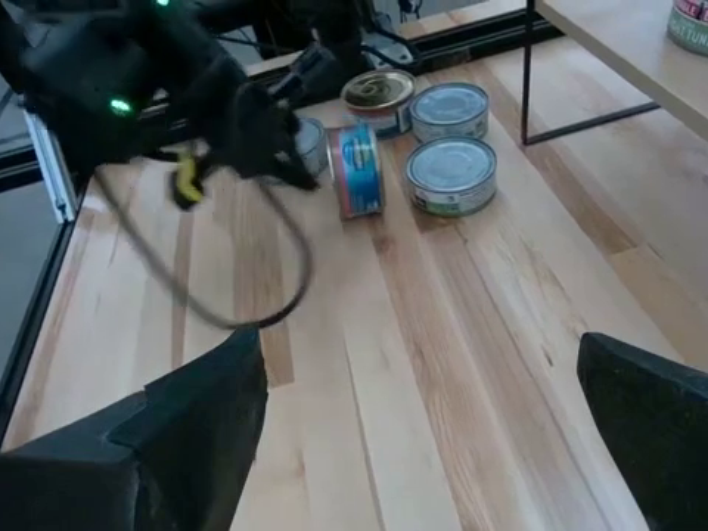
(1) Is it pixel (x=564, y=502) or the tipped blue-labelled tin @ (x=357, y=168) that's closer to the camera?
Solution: pixel (x=564, y=502)
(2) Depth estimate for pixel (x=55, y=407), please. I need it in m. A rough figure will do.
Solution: 0.40 meters
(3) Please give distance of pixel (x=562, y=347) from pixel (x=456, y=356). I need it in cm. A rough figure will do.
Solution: 8 centimeters
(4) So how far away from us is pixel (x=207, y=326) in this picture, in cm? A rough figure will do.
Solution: 42 centimeters
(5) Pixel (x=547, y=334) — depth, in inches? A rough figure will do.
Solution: 13 inches
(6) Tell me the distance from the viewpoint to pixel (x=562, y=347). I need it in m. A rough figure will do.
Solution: 0.33 meters
